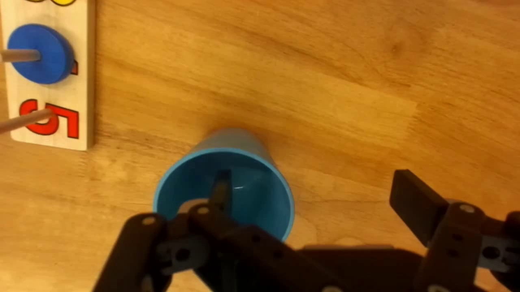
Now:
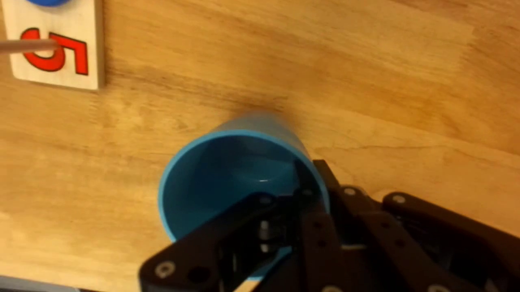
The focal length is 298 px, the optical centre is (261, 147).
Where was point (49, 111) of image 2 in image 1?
[41, 165]
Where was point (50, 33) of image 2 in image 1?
[47, 103]
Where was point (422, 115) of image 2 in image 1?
[376, 174]
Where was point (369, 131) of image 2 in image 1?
[330, 187]
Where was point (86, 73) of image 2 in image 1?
[76, 136]
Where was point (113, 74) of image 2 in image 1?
[102, 135]
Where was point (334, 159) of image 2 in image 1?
[299, 211]
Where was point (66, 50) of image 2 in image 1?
[59, 118]
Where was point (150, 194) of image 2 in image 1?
hidden
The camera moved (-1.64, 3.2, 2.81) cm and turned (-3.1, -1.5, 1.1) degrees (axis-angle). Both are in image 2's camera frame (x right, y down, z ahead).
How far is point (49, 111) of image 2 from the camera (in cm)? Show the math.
Same point in image 1: (41, 165)
Lens distortion: small
With the camera's turn undone = (41, 165) rotated by (3.1, 1.5, -1.1) degrees = (54, 153)
Disparity in y = 153 - 111 = 42 px
Pixels from centre = 153 - 147 = 6 px
Depth = (focal length * move down - pixels from centre * move ahead) / disparity = (298 * 3.2 - 6 * 2.81) / 42 = (953.6 - 16.86) / 42 = 936.74 / 42 = 22.3 cm
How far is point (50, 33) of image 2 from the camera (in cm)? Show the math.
Same point in image 1: (47, 103)
Lens distortion: small
With the camera's turn undone = (47, 103) rotated by (3.1, 1.5, -1.1) degrees = (56, 91)
Disparity in y = 91 - 33 = 58 px
Pixels from centre = 91 - 147 = -56 px
Depth = (focal length * move down - pixels from centre * move ahead) / disparity = (298 * 3.2 - (-56) * 2.81) / 58 = (953.6 - (-157.36)) / 58 = 1110.96 / 58 = 19.2 cm
